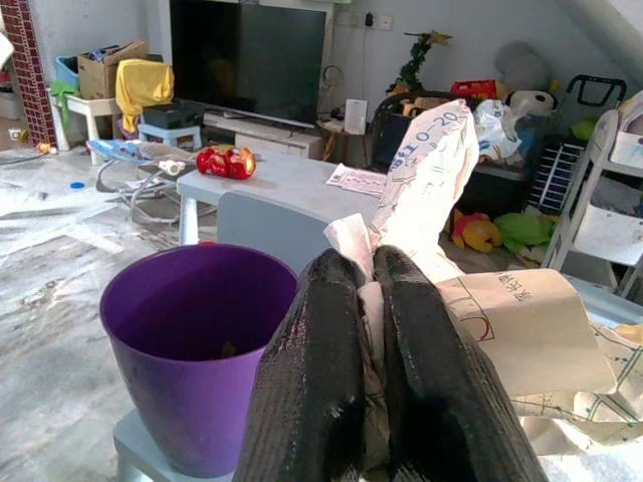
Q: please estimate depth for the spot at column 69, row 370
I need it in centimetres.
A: I'd say 112.8 cm.
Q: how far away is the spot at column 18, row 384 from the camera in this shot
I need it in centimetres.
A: Its depth is about 107.6 cm.
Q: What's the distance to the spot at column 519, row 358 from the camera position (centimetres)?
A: The camera is 7.7 cm from the spot at column 519, row 358.
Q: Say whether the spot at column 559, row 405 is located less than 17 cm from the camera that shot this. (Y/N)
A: Y
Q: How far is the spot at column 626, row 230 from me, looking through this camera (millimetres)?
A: Maybe 1221 mm.
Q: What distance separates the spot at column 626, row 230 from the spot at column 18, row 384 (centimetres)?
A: Close to 176.7 cm.
